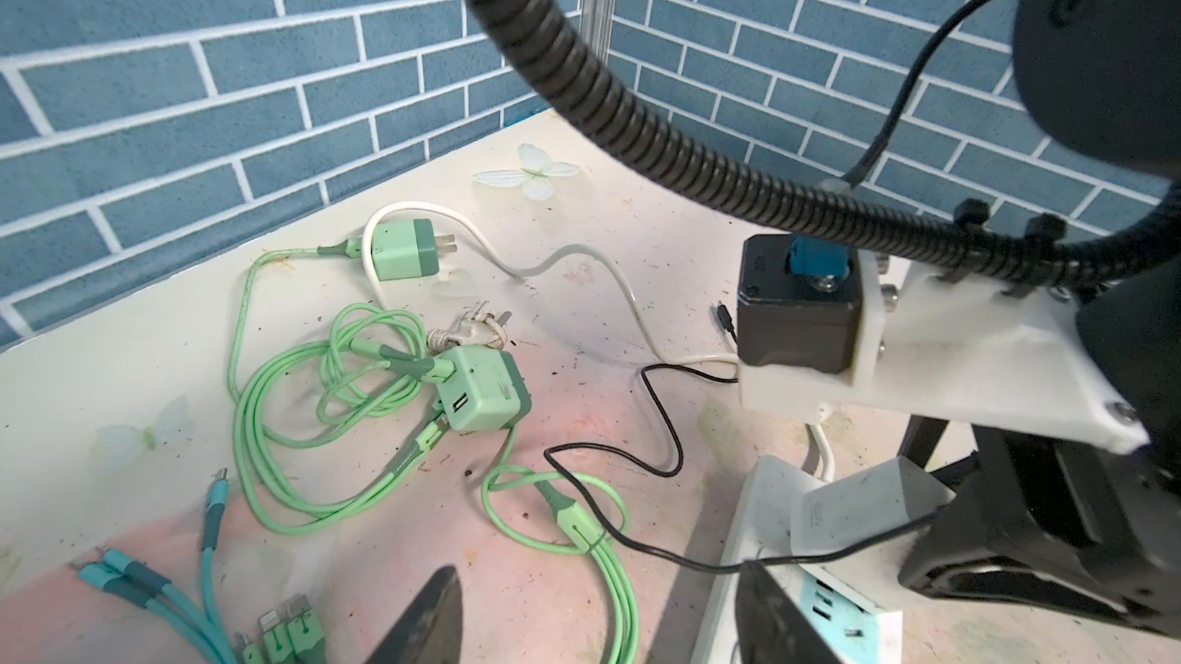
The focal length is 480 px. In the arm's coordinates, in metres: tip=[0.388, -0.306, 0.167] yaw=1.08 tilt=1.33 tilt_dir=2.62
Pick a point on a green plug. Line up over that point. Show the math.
Green plug: at (304, 627)
Spot straight below the gripper: below the image
Error right in the image ≈ -0.104 m
Error up in the image ≈ 0.038 m
Image right, in the arm's axes = (cos(yaw), sin(yaw)) = (cos(1.08), sin(1.08)) = (0.471, 0.882)
Image up, in the arm's axes = (-sin(yaw), cos(yaw)) = (-0.882, 0.471)
Move = error right × image right + error up × image up = -0.104 × (0.471, 0.882) + 0.038 × (-0.882, 0.471) = (-0.082, -0.074) m
New position = tip + move = (0.388, -0.306) + (-0.082, -0.074) = (0.306, -0.380) m
Distance to move = √((-0.082)² + (-0.074)²) = 0.110 m
Already lined up (within 0.02 m)? 0.110 ≥ 0.02, so no
